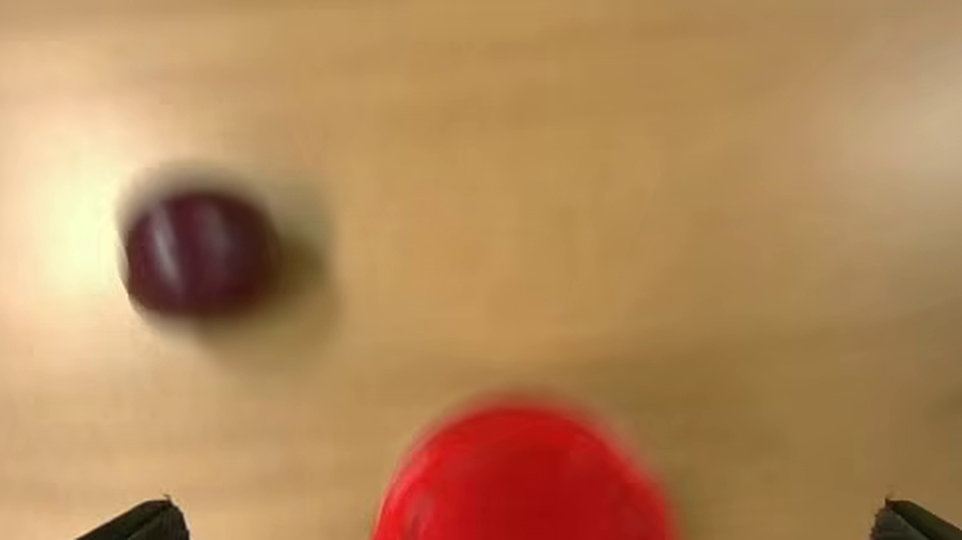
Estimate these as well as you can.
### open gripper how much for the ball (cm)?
4.8 cm.

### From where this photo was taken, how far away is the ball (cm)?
24.9 cm.

